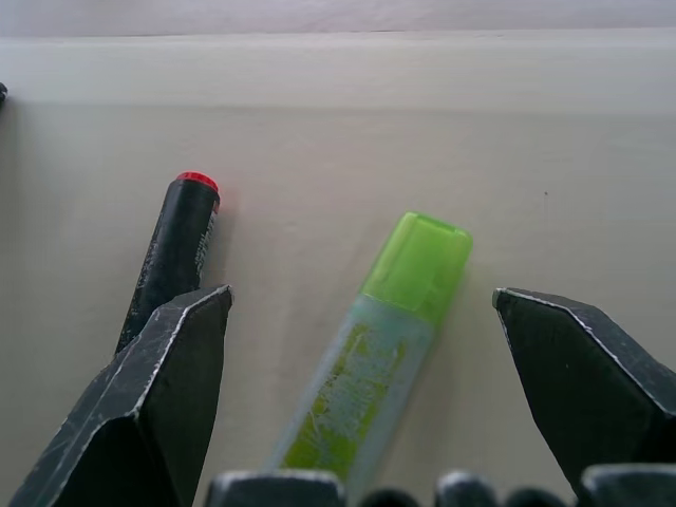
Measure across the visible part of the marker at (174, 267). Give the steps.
Actual size ~ 1.9 cm
Edges: (144, 258), (200, 276)
Size in pixels = sqrt((200 - 144)**2 + (276 - 258)**2) = 59 px
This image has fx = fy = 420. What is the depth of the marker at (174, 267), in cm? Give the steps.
Depth = focal length * actual size / size in pixels = 420 * 1.9 / 59 = 13.5 cm
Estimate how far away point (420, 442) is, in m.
0.11
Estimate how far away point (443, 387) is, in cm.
11.6
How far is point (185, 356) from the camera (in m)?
0.07
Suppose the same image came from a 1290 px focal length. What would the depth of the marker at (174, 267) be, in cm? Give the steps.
Depth = focal length * actual size / size in pixels = 1290 * 1.9 / 59 = 41.5 cm
